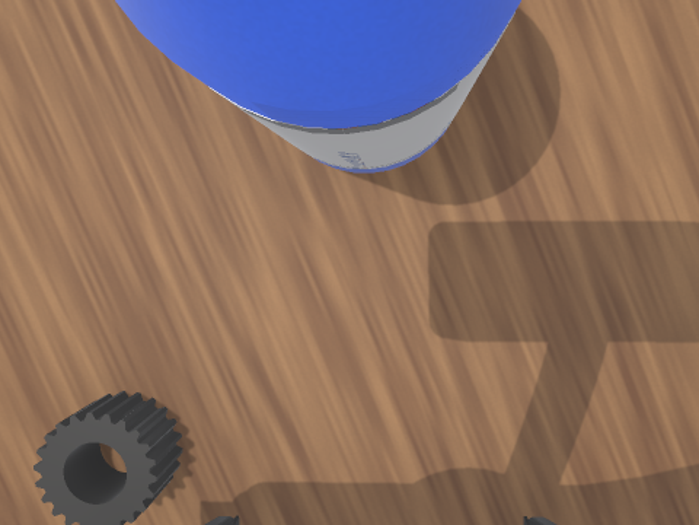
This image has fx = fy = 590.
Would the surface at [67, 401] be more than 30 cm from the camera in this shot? no
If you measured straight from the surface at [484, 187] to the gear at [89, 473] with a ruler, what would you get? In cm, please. 14.0 cm
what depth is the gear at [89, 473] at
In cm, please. 17.5 cm
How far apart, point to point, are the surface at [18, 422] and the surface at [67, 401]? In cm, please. 1.7 cm
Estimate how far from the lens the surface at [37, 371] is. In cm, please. 18.4 cm
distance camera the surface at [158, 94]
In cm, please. 17.4 cm
